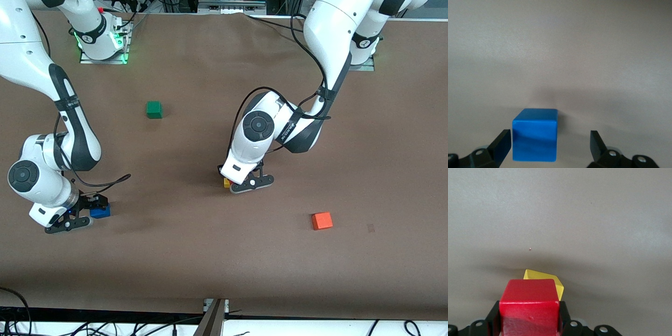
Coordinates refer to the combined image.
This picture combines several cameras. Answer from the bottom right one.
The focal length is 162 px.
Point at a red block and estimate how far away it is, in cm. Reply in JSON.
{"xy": [528, 313], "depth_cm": 13.2}
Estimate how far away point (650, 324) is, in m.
0.279
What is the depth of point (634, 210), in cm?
24.9
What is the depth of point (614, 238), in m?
0.251
